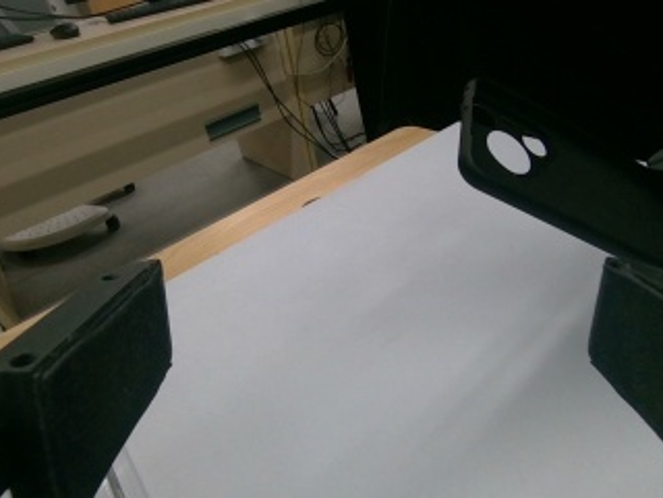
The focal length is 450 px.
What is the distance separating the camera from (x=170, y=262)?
511 mm

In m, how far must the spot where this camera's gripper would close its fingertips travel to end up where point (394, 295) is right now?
0.272

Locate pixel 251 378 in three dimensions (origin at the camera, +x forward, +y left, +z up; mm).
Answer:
(333, 59, -96)

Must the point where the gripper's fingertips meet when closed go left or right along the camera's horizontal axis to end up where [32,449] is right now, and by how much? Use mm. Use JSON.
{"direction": "left", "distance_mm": 48}

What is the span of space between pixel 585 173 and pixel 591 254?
0.525 feet

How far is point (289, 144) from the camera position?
185.6 centimetres

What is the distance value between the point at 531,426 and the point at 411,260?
0.180 metres

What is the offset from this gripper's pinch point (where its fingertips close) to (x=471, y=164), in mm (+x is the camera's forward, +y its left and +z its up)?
(90, -54, 45)

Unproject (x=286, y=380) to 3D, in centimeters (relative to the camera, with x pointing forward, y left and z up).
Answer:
(32.6, 3.2, -9.6)

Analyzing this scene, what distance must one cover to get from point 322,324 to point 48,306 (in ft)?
4.862

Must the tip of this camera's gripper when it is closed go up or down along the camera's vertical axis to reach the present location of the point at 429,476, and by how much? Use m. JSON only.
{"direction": "down", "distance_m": 0.122}

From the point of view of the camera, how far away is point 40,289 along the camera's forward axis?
5.178ft

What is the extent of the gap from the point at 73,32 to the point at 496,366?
4.672ft

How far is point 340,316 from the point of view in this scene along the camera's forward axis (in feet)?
1.216

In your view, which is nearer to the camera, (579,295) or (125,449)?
(125,449)

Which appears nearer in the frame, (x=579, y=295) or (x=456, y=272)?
(x=579, y=295)

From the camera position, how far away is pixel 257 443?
29.0cm

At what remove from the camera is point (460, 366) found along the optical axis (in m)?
0.313

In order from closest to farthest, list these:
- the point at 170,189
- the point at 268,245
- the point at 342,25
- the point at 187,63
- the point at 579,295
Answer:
1. the point at 579,295
2. the point at 268,245
3. the point at 187,63
4. the point at 342,25
5. the point at 170,189

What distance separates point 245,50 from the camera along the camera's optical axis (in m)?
1.452

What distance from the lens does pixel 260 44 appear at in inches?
57.89

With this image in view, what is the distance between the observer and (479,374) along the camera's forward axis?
0.304 meters

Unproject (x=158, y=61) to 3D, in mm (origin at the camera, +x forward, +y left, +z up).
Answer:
(1023, 396, 430)

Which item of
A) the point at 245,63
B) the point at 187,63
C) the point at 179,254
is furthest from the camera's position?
the point at 245,63

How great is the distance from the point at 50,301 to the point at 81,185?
0.467 meters

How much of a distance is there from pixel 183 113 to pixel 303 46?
0.489 meters

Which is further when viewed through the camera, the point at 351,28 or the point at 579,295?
the point at 351,28
